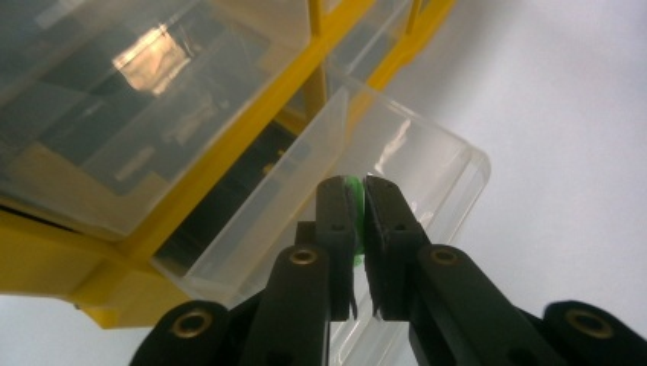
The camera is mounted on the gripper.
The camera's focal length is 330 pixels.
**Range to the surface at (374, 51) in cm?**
24.8 cm

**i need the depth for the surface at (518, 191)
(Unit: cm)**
24.7 cm

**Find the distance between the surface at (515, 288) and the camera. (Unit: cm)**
22.2 cm

